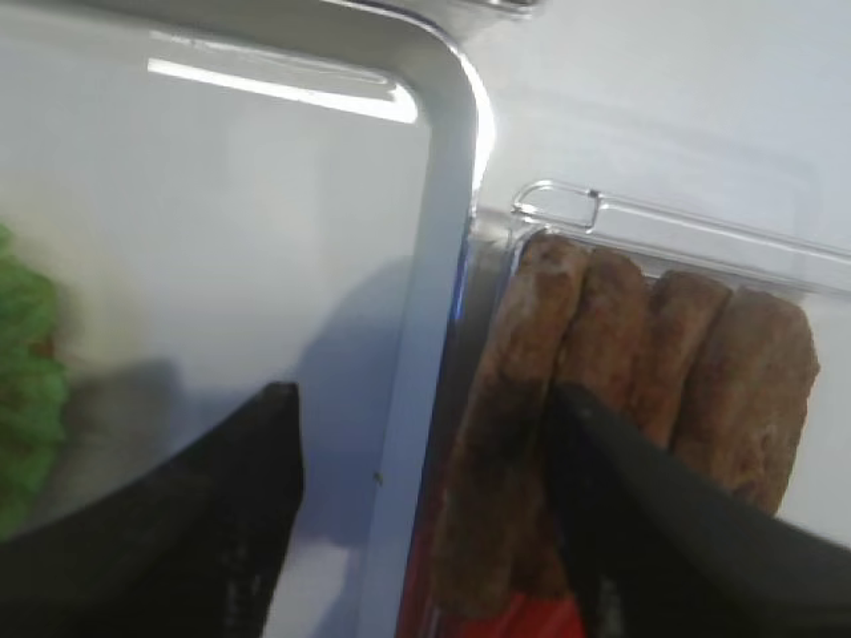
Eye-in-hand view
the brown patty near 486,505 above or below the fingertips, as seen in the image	Below.
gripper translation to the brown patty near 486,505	1.3 centimetres right / 2.4 centimetres down / 0.9 centimetres forward.
